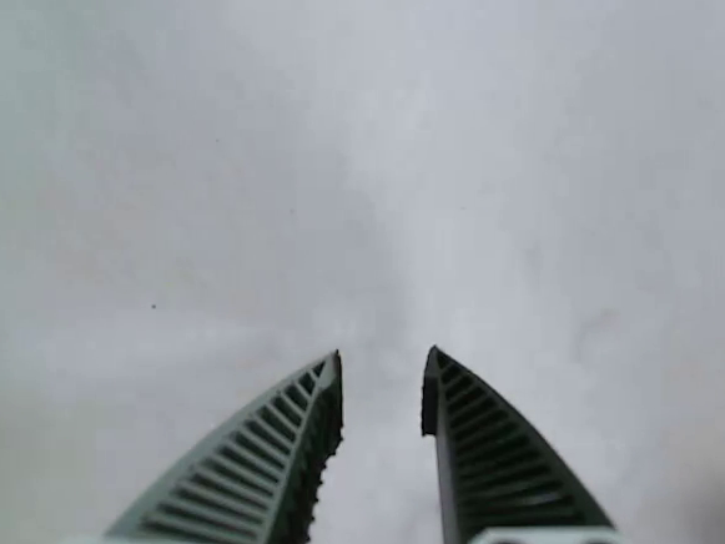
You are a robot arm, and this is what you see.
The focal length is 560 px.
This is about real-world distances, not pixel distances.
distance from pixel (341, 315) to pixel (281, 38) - 6.3 centimetres
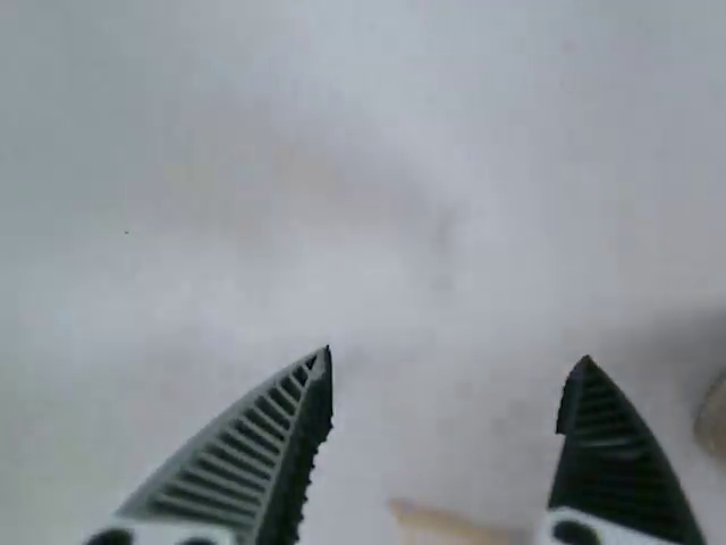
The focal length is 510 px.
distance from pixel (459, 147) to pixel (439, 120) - 1.0 centimetres
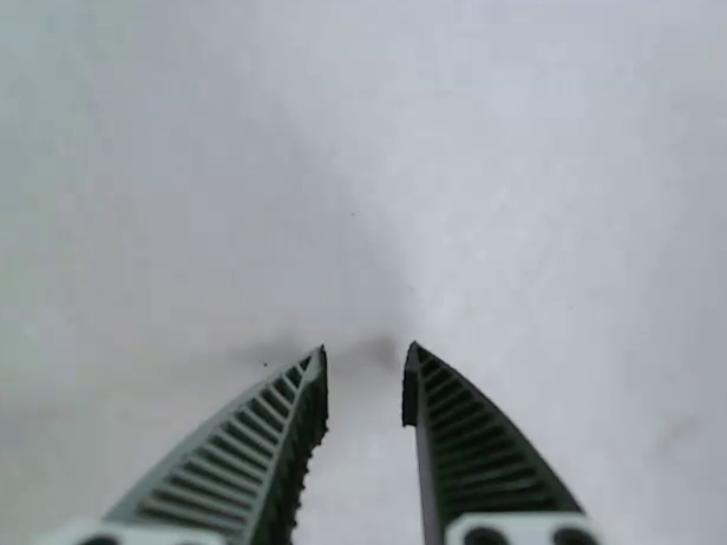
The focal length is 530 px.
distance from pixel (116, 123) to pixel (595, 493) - 14.3 centimetres
